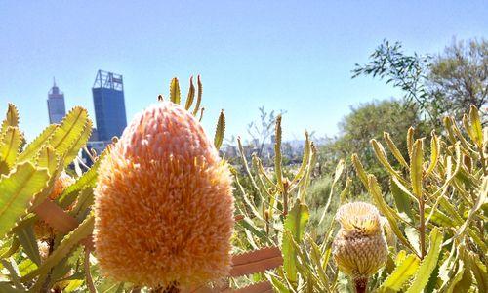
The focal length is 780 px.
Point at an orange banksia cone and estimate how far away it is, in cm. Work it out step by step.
Location: (164, 203)
Edges: (162, 102), (164, 287)
Size in pixels = sqrt((164 - 162)^2 + (287 - 102)^2) = 185 px
Actual size: about 12.5 cm
Depth = focal length * actual size / size in pixels = 780 * 12.5 / 185 = 52.7 cm
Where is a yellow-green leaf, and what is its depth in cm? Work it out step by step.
Location: (63, 248)
Edges: (21, 281), (94, 218)
Size in pixels = sqrt((94 - 21)^2 + (281 - 218)^2) = 96 px
Actual size: about 7.2 cm
Depth = focal length * actual size / size in pixels = 780 * 7.2 / 96 = 58.5 cm
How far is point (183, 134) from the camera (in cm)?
53.4
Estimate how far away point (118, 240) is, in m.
0.523
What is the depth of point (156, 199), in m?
0.515
